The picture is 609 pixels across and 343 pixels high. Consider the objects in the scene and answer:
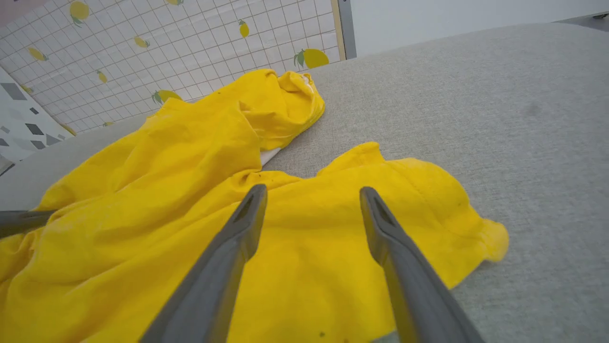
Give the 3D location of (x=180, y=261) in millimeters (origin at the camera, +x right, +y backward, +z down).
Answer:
(-77, -144, 57)

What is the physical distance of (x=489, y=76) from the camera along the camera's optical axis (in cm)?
21.7

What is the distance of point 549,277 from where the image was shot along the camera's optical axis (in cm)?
9.6

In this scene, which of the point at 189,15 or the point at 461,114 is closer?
the point at 461,114

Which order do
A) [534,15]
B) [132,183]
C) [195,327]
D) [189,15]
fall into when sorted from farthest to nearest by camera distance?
[534,15]
[189,15]
[132,183]
[195,327]

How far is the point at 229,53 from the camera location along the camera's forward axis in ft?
2.609

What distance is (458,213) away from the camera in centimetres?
12.2

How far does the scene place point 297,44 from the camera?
77.1 centimetres

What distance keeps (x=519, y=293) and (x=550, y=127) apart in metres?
0.126

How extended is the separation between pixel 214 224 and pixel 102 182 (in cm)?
15.1

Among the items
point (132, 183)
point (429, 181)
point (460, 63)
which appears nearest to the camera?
point (429, 181)

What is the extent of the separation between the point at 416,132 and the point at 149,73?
38.79 inches

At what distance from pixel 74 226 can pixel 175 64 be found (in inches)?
32.92

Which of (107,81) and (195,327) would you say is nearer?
(195,327)

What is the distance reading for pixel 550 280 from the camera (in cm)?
9.6

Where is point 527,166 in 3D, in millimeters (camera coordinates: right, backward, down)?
(133, -137, -2)

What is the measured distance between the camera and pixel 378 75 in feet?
0.884

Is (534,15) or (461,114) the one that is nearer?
(461,114)

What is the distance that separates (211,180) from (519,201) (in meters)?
0.191

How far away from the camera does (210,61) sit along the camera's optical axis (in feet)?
2.666

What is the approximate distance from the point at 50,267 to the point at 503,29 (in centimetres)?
52.4

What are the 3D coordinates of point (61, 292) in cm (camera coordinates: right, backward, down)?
(-15.8, -14.5, 8.0)

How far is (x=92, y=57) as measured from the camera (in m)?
0.804
